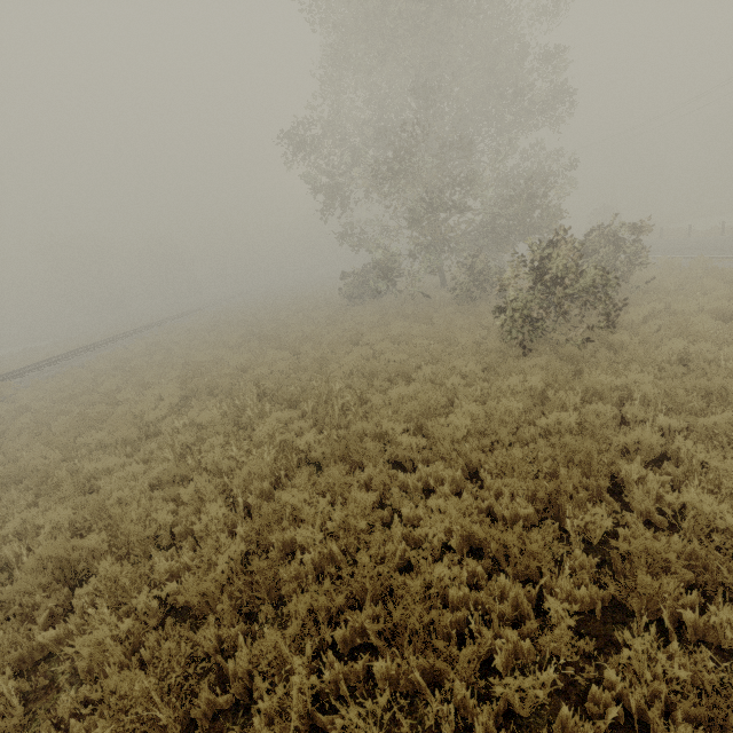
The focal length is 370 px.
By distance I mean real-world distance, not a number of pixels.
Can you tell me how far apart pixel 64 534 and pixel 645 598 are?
7.95 m

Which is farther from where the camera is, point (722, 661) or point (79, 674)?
point (79, 674)

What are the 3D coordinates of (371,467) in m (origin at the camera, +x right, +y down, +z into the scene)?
(0.09, 1.72, 6.23)

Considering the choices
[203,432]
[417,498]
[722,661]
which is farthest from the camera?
[203,432]

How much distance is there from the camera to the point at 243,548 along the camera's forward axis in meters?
4.71

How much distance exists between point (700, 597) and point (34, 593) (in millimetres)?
7870

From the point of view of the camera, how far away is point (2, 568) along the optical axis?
6.02 meters

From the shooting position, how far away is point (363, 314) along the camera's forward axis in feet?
69.8

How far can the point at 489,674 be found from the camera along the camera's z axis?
3.36 metres

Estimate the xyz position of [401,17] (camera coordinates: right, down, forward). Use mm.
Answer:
(1451, -14482, 15219)

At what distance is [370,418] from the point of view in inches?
318

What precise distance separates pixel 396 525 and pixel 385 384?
483 cm

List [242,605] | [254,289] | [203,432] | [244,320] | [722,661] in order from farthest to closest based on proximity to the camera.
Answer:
1. [254,289]
2. [244,320]
3. [203,432]
4. [242,605]
5. [722,661]

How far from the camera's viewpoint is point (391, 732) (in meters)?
3.08

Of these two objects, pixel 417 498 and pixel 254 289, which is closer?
pixel 417 498

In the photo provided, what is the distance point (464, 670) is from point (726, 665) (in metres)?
2.20

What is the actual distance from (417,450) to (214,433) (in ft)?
15.3

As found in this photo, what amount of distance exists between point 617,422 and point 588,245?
11.0 m

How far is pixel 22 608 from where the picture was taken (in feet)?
15.5

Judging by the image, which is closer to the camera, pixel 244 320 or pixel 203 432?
pixel 203 432

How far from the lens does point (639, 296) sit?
13.2 metres

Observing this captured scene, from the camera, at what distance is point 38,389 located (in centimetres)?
1686

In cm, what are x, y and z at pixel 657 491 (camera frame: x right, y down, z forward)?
(378, 163, 475)
